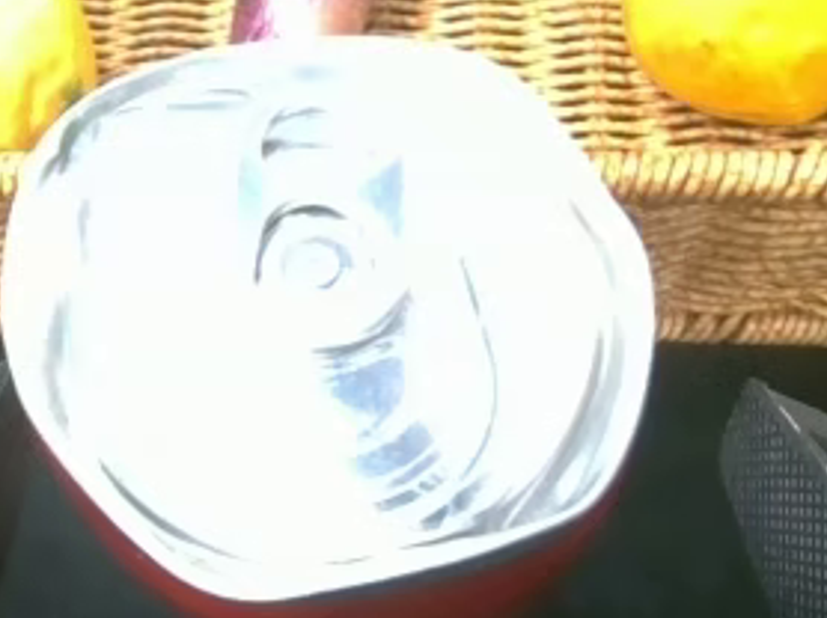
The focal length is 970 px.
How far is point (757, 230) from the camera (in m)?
0.190
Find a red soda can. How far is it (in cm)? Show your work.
Location: (325, 447)
Edge pixels: (13, 372), (643, 247)
Apparent span = √((643 - 13)² + (372 - 247)²) = 642 px
True span ≈ 5.5 cm
Depth = focal length · true span / apparent span = 970 · 5.5 / 642 = 8.3 cm
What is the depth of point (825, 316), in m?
0.217
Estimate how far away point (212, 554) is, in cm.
7.9
